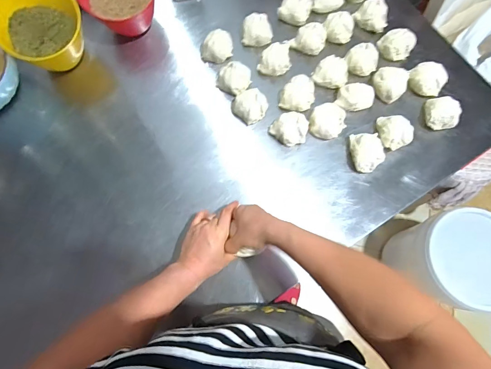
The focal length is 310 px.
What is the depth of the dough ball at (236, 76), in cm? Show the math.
Edges: (233, 61), (233, 96)
Physical size ~ 7.5 cm
Apparent size = 96 - 61 = 35 px
Distance from the camera = focal length * physical size / apparent size = 310 * 7.5 / 35 = 66.4 cm
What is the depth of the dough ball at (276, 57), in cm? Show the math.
Edges: (257, 65), (291, 65)
Physical size ~ 7.6 cm
Apparent size = 291 - 257 = 34 px
Distance from the camera = focal length * physical size / apparent size = 310 * 7.6 / 34 = 69.3 cm
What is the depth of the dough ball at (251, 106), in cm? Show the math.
Edges: (262, 93), (238, 118)
Physical size ~ 7.2 cm
Apparent size = sqrt((262 - 238)**2 + (118 - 93)**2) = 35 px
Distance from the camera = focal length * physical size / apparent size = 310 * 7.2 / 35 = 63.8 cm
